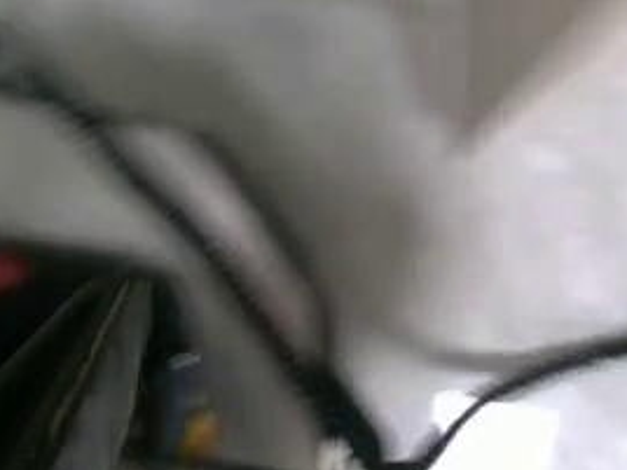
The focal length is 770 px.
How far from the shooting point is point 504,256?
730 mm

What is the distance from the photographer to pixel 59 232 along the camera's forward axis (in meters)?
0.541

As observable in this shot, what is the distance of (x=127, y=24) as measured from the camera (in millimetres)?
764

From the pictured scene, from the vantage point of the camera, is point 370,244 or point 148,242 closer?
point 148,242

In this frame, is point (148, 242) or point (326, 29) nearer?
point (148, 242)

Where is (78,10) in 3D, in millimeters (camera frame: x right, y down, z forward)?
(-219, -211, 770)

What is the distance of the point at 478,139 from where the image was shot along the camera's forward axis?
72.8cm

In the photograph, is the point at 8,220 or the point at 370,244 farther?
the point at 370,244

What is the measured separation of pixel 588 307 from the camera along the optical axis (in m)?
0.724

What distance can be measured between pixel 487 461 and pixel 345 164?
330 mm

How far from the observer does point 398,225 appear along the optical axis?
2.431 ft

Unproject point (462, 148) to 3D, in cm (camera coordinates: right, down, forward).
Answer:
(14.3, -8.3, 73.1)

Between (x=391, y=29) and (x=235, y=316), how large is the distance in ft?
1.126

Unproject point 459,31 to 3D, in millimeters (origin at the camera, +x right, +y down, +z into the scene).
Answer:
(139, -190, 726)

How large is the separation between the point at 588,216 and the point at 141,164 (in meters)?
0.425

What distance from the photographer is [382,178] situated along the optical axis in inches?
29.14

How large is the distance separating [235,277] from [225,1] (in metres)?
0.330

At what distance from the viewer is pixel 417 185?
0.737 m

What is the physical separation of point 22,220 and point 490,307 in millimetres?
424

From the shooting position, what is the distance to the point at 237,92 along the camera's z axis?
75.3 centimetres

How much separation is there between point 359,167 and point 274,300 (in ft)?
0.786
